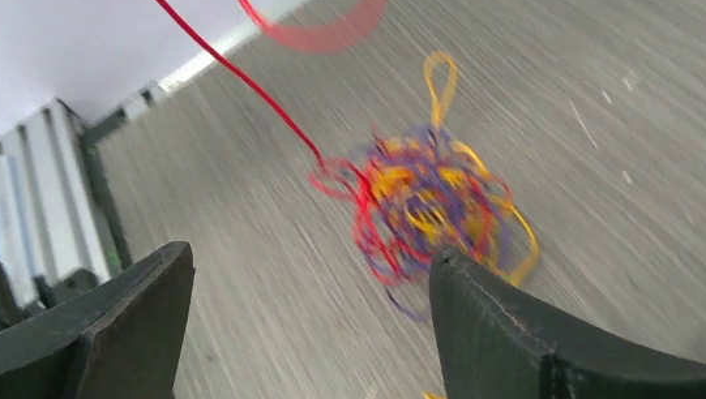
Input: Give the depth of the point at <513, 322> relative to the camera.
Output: 9.3cm
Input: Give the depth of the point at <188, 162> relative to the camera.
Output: 43.3cm
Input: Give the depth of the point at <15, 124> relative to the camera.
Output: 52.8cm
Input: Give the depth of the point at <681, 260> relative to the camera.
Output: 28.7cm
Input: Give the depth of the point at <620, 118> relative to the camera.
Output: 33.5cm
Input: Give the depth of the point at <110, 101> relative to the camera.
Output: 55.7cm
